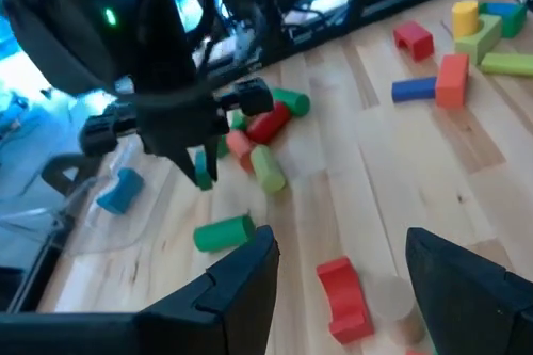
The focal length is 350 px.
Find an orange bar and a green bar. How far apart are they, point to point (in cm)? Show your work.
Orange bar: at (452, 77), depth ≈ 38.9 cm
Green bar: at (227, 234), depth ≈ 36.9 cm
Gap in the image plane ≈ 30.4 cm
Depth gap = 38.9 - 36.9 = 2.0 cm
Distance = √(gap in the image plane² + depth gap²) = √(30.4² + 2.0²) = 30.5 cm
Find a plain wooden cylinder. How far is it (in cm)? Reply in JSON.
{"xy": [393, 305], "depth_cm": 22.8}
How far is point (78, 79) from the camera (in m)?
0.218
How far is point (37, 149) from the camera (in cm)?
292.3
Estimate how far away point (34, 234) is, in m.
0.481
